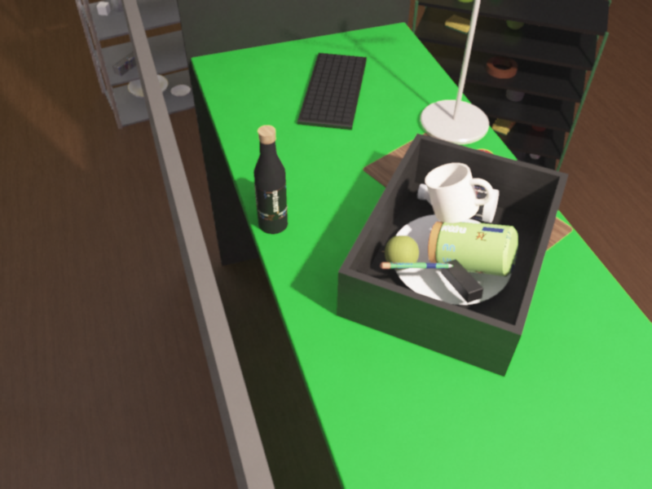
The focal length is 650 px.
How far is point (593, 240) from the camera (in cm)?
241.6
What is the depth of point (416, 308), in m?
1.029
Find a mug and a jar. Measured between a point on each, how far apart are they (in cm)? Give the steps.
Mug: at (456, 196), depth: about 112.3 cm
Jar: at (474, 246), depth: about 111.7 cm
Gap across the image: about 9.3 cm
Depth gap = 112.3 - 111.7 = 0.6 cm
Straight-line distance = sqrt(gap across the image^2 + depth gap^2) = sqrt(9.3^2 + 0.6^2) = 9.3 cm
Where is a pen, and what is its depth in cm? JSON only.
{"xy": [414, 266], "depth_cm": 107.7}
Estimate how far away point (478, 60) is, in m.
2.491
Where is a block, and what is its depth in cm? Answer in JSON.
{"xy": [462, 281], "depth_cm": 109.1}
